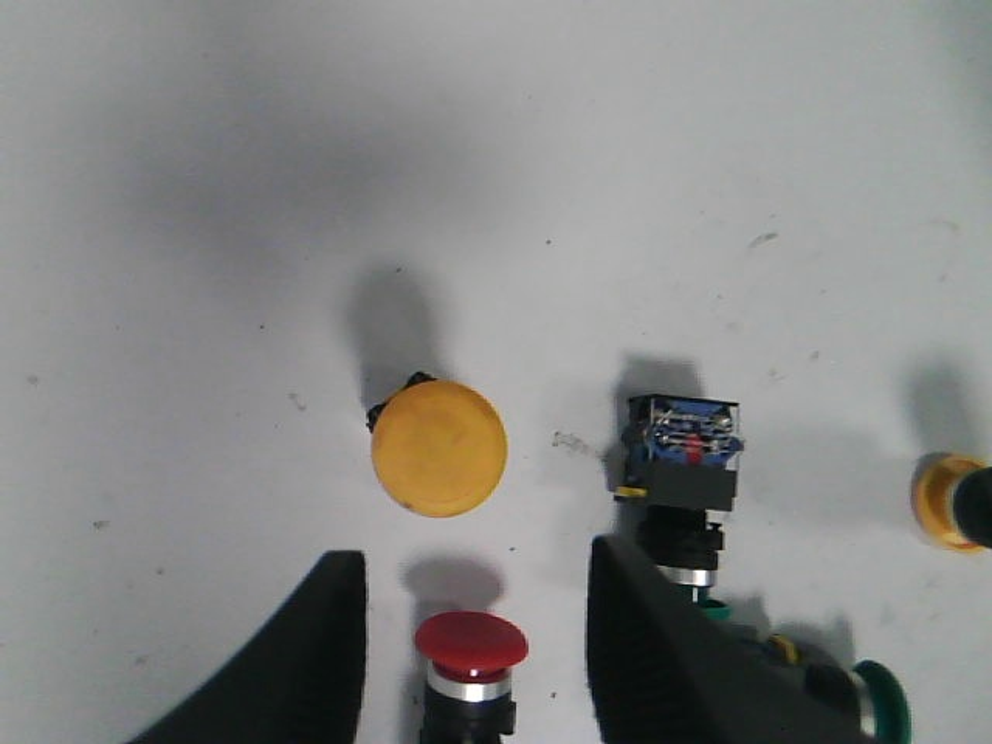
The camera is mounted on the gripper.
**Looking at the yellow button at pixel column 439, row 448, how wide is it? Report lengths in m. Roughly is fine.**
0.04 meters

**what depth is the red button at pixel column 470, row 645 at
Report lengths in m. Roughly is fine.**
0.26 meters

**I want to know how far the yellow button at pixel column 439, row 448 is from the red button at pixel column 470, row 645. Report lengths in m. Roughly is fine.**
0.09 meters

